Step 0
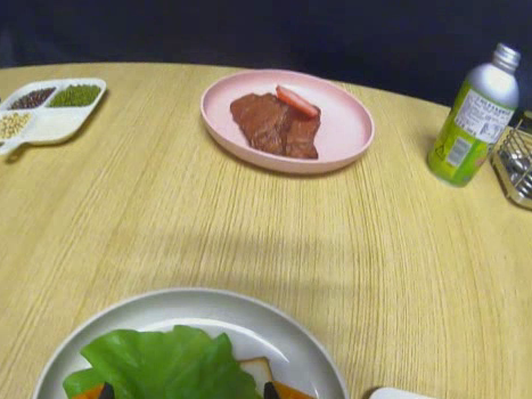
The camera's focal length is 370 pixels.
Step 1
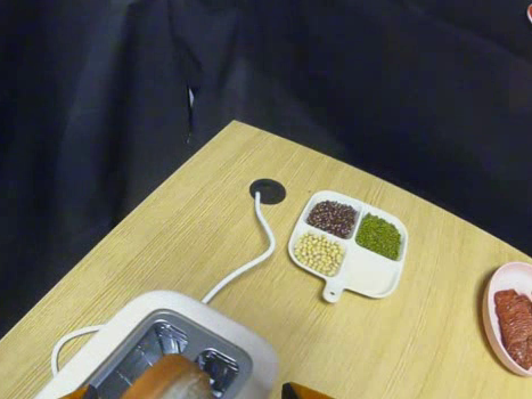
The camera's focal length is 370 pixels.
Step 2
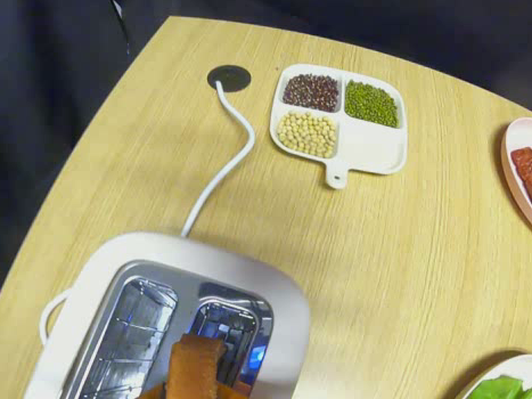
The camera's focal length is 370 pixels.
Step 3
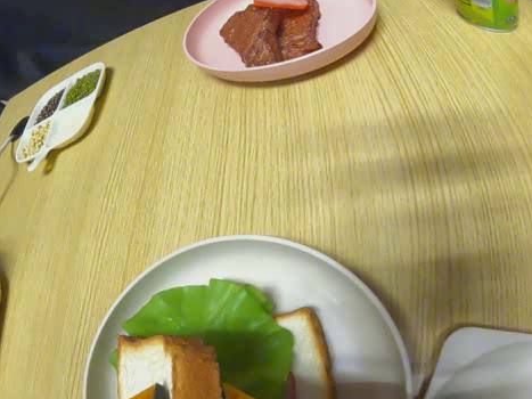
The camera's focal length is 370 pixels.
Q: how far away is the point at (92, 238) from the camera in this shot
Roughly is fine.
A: 31 centimetres
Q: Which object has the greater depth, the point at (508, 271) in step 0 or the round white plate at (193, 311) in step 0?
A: the point at (508, 271) in step 0
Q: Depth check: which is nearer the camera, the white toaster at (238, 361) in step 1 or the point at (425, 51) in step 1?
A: the white toaster at (238, 361) in step 1
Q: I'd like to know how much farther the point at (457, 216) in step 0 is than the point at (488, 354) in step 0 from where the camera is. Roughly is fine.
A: 12 centimetres
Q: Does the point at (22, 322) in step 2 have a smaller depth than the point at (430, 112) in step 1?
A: yes
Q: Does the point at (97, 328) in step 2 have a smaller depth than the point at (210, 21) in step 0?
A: yes
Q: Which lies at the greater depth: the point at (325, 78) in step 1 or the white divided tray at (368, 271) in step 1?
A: the point at (325, 78) in step 1
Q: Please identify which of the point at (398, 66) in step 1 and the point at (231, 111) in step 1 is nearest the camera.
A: the point at (398, 66) in step 1
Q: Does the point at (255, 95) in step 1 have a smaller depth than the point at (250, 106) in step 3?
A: no
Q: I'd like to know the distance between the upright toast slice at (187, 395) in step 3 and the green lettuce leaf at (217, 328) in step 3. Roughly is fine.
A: 9 centimetres
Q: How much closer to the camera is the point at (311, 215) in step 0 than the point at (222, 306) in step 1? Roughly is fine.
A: 6 centimetres
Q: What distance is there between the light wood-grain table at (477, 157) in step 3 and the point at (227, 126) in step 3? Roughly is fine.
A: 20 centimetres
